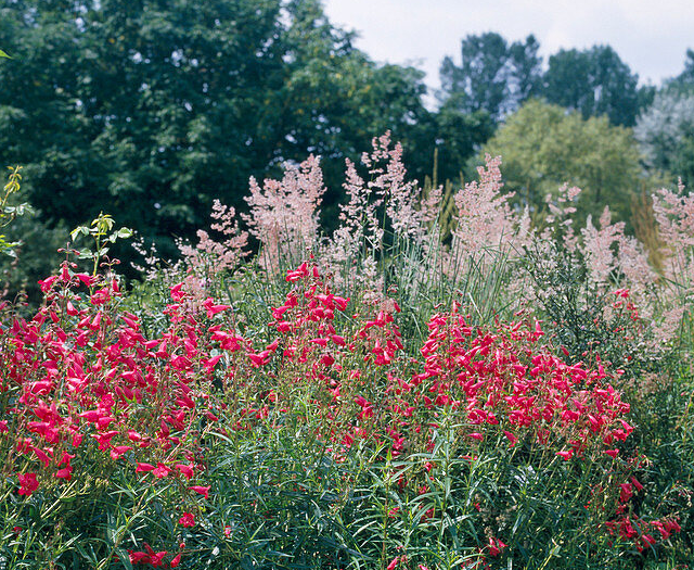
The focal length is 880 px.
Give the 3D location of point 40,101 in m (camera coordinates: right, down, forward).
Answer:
(-6.55, -3.90, 19.00)

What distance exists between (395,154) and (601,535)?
2673 millimetres

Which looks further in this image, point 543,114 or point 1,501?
point 543,114

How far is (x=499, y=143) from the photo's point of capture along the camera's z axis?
106 ft

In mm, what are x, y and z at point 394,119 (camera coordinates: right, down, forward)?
(1098, -3859, 21253)

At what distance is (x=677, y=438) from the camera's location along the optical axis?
4.42m

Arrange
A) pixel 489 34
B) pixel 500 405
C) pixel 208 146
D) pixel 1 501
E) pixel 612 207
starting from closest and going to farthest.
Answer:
pixel 1 501, pixel 500 405, pixel 208 146, pixel 612 207, pixel 489 34

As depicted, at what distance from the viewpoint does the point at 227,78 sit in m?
20.3

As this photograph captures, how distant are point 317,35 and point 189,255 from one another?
665 inches

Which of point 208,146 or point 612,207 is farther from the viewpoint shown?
point 612,207

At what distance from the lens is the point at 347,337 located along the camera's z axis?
12.4 ft

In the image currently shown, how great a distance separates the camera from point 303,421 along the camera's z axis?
3.37 meters

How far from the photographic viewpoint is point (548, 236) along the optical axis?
536 cm

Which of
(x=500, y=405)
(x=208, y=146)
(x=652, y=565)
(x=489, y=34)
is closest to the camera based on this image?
(x=500, y=405)

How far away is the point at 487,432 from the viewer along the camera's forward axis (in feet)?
11.7

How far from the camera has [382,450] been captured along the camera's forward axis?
3365mm

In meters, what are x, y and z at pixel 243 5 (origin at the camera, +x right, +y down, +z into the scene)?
(-2.41, -6.41, 20.91)

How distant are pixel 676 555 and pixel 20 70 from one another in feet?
58.6

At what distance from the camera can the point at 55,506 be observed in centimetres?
234

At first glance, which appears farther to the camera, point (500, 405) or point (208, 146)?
point (208, 146)

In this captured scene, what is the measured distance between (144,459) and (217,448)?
40cm

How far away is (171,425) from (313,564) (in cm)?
67

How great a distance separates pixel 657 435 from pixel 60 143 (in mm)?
16509
